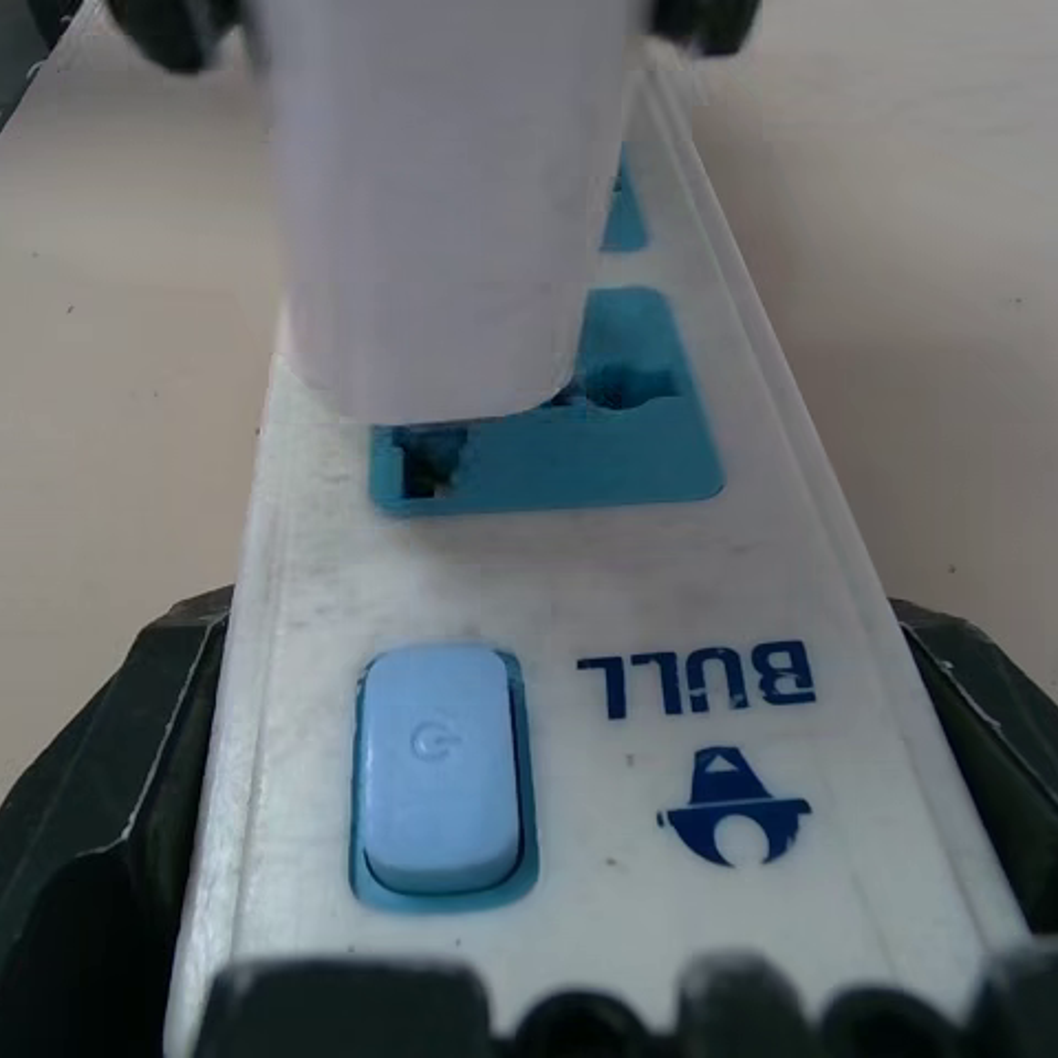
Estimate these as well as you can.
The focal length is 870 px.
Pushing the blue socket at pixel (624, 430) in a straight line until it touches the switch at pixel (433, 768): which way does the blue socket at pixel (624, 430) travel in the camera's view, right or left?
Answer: Left
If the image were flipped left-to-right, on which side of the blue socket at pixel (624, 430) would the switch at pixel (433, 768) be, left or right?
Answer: Right
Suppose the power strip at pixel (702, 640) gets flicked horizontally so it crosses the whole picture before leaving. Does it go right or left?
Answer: Left
